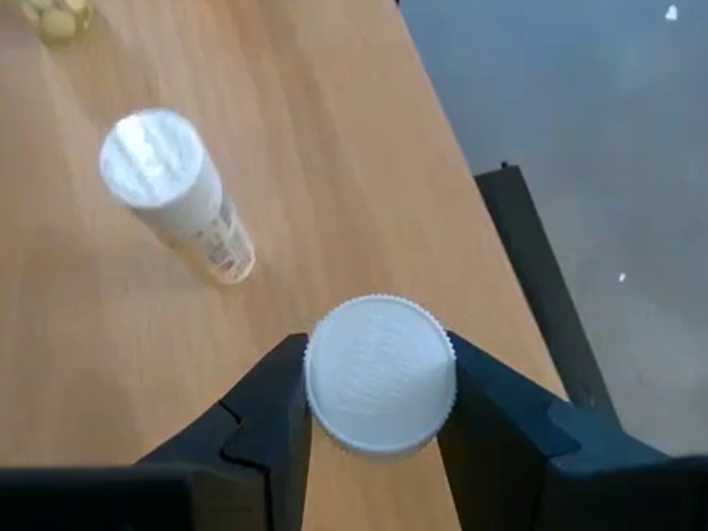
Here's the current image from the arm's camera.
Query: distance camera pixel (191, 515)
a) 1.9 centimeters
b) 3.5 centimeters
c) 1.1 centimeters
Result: b) 3.5 centimeters
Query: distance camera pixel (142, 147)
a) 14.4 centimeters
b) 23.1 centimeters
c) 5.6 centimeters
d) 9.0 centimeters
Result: d) 9.0 centimeters
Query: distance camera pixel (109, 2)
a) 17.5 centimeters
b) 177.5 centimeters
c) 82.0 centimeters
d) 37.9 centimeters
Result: a) 17.5 centimeters
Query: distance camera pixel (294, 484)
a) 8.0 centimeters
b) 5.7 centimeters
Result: a) 8.0 centimeters
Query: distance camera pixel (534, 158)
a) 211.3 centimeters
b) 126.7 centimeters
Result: b) 126.7 centimeters
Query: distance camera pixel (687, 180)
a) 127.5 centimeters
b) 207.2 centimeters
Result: a) 127.5 centimeters
